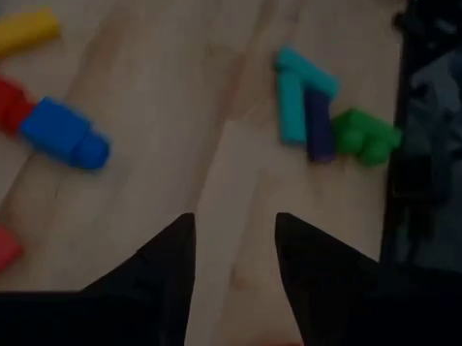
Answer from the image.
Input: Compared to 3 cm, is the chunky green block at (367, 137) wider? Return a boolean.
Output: true
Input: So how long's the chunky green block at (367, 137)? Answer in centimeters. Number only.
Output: 6.5
